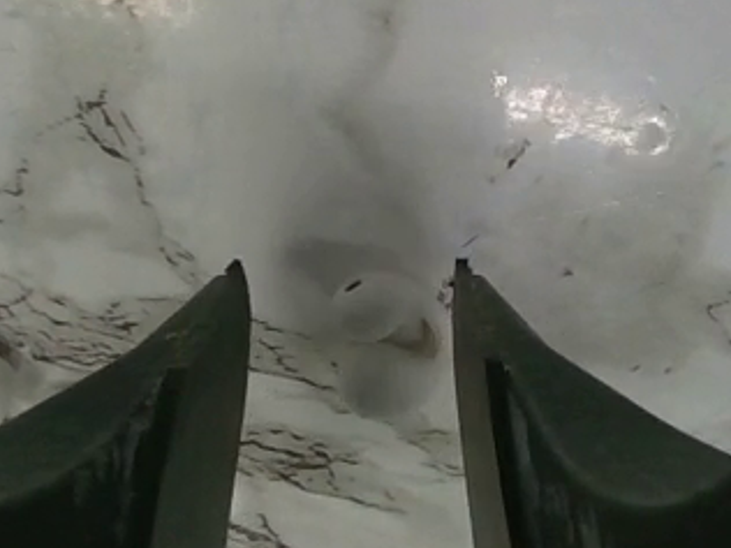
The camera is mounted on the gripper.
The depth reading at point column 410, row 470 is eight inches.
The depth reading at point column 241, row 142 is six inches.
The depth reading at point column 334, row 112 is six inches.
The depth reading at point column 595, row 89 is six inches.
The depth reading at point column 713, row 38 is six inches.
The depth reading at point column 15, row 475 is three inches.
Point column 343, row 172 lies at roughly six inches from the camera.
